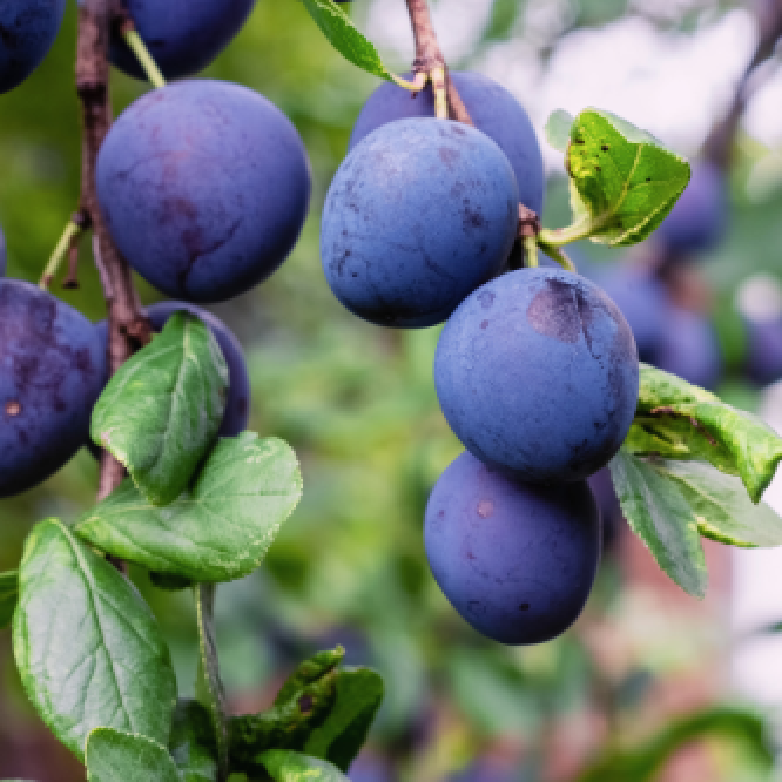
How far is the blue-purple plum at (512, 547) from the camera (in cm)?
62.9
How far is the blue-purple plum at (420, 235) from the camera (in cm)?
61.9
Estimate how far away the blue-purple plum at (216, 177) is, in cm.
65.2
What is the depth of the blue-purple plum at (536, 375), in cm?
61.1
